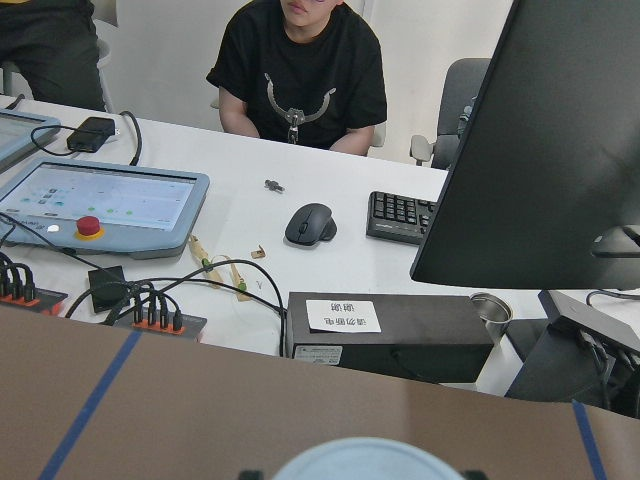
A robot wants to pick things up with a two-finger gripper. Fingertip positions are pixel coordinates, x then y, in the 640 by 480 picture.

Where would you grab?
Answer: [[65, 227], [116, 235]]

